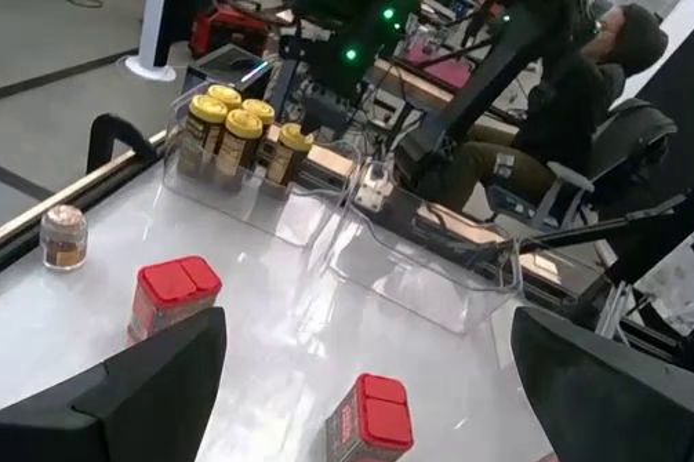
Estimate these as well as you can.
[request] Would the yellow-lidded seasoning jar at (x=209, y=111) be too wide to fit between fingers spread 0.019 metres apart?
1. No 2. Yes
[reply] 2.
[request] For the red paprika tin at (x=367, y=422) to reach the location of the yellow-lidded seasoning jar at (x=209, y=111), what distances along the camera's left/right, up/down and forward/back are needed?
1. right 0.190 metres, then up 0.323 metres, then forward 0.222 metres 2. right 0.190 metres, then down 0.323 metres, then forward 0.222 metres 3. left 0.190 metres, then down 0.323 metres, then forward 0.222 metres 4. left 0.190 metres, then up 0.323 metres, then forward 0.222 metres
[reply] 4.
